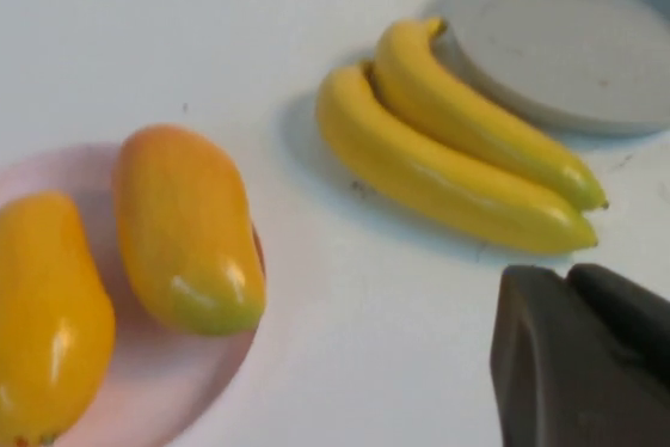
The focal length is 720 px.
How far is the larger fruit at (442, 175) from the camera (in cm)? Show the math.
Physical size ≈ 15.9 cm
Edge pixels: (319, 88), (553, 253)
Size in pixels = √((553 - 319)² + (253 - 88)²) = 286 px
Depth = focal length · physical size / size in pixels = 720 · 15.9 / 286 = 40.0 cm
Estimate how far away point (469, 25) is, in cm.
50.4
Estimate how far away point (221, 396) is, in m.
0.326
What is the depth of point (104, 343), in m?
0.308
